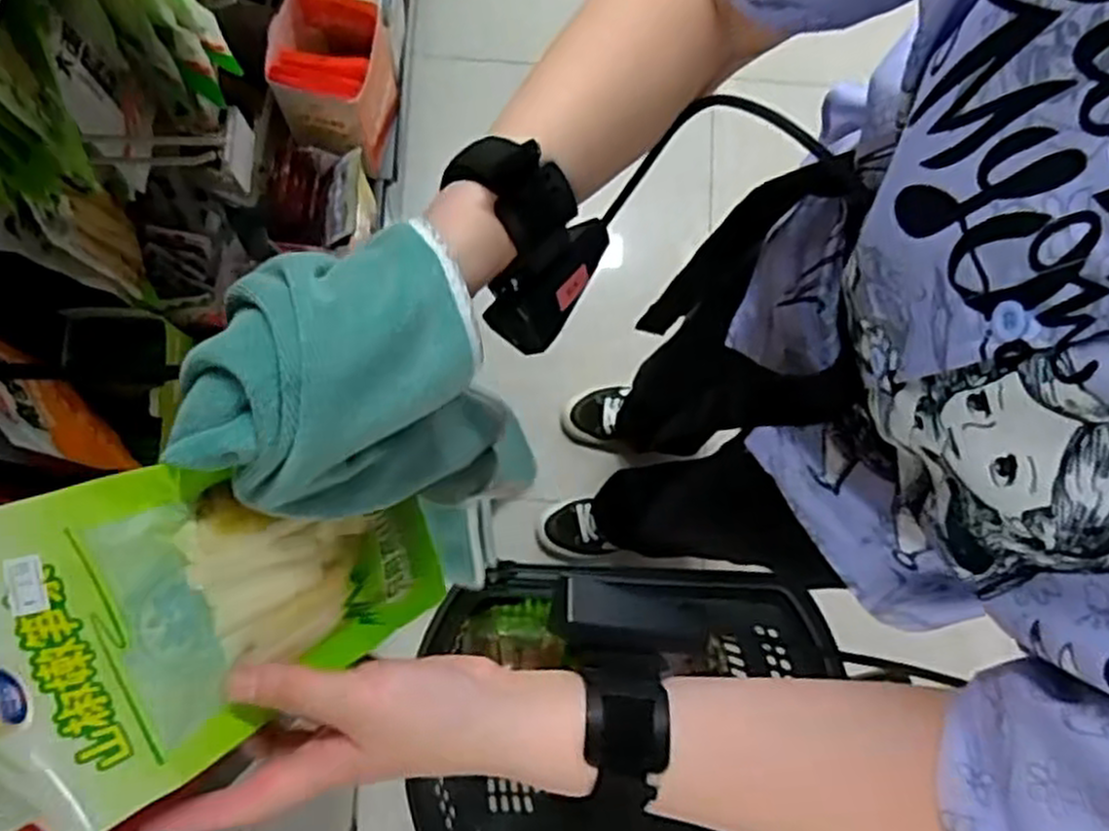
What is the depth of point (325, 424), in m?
0.297
